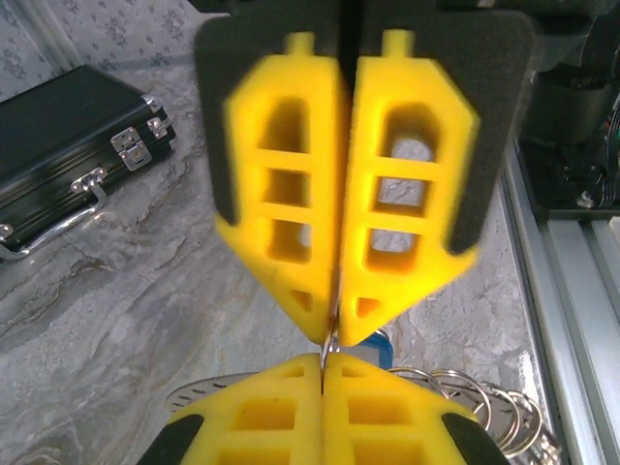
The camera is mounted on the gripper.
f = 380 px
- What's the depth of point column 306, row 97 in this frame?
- 6.5 cm
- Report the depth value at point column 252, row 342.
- 26.2 cm
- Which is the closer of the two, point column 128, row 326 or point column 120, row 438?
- point column 120, row 438
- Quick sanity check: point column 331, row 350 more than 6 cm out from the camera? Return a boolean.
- true
